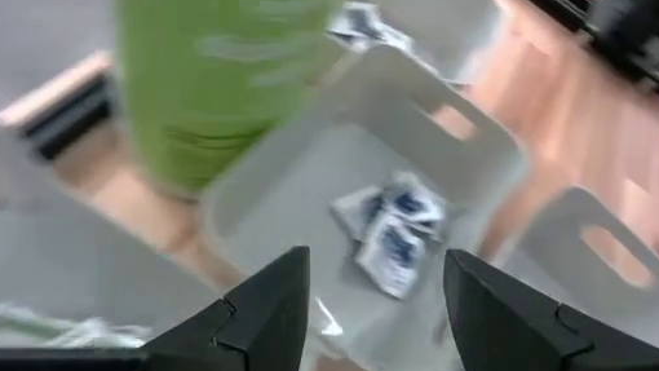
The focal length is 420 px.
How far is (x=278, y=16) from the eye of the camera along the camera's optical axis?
0.16 metres

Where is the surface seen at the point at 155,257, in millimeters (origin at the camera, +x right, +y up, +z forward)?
(-86, -36, 209)

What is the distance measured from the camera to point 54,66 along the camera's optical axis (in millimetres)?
1248

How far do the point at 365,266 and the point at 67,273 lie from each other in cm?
17.3

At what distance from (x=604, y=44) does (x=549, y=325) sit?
0.62 meters

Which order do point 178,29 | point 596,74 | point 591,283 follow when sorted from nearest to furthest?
1. point 178,29
2. point 591,283
3. point 596,74

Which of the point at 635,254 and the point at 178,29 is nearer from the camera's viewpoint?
the point at 178,29

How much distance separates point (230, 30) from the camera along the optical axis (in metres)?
0.16

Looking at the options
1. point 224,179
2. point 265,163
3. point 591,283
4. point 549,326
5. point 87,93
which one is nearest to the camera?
point 549,326

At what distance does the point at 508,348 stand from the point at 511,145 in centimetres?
24.4

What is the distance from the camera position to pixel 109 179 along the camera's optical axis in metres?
0.27

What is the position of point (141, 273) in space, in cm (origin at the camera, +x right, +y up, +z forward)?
(-10.5, -4.9, 23.5)

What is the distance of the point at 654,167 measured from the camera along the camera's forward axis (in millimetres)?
473

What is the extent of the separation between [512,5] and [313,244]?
1.483ft

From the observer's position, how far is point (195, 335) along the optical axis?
6.3 cm

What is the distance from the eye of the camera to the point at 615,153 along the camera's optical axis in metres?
0.46

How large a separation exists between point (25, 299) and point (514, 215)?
35.7cm

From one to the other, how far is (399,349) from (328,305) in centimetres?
5.3

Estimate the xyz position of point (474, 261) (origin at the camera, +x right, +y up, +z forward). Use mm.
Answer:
(33, -18, 94)

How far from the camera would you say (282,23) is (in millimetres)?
164

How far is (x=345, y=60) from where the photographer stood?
10.57 inches

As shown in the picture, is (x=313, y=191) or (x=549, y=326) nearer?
(x=549, y=326)

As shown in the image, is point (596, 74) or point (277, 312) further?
point (596, 74)
